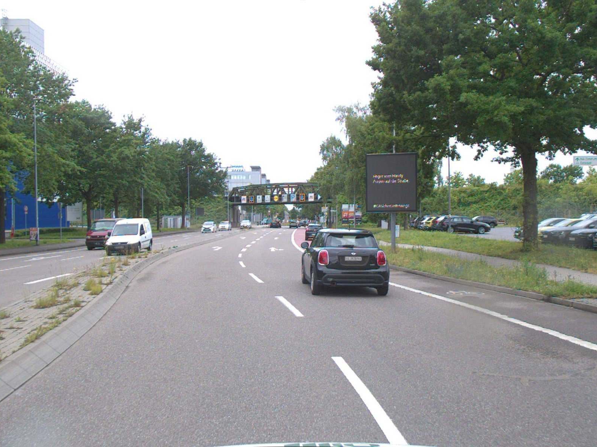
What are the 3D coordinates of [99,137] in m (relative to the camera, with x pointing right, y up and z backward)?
(-21.61, 8.95, -65.57)

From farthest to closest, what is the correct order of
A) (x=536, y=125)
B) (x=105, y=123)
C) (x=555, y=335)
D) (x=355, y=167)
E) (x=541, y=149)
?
(x=105, y=123) > (x=355, y=167) > (x=541, y=149) > (x=536, y=125) > (x=555, y=335)

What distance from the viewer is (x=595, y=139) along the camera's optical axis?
23.1 m

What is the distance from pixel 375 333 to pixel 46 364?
4.32 m

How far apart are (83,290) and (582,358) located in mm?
9276

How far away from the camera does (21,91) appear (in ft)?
144

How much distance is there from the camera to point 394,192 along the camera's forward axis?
95.0ft

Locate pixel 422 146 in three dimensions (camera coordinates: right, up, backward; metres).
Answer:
(6.17, 3.65, -30.06)

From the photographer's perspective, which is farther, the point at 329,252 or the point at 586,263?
the point at 586,263

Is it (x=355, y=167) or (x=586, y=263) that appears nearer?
(x=586, y=263)

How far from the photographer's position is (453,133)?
26.6 meters

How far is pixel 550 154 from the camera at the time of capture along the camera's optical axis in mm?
27092

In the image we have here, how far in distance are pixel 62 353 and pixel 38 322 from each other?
150 cm

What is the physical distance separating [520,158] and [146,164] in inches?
2034

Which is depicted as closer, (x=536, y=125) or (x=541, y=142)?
(x=536, y=125)

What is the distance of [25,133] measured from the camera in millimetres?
43814

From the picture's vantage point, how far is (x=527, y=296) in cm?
1337

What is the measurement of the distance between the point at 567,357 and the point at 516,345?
0.77m

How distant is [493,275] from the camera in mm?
16109

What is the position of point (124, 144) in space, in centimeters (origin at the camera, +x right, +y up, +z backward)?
(-1929, 833, -6675)

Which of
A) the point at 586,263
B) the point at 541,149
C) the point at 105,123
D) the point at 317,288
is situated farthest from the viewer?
the point at 105,123

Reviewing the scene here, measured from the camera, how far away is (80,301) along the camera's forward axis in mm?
9769

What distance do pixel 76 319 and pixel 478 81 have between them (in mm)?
17392
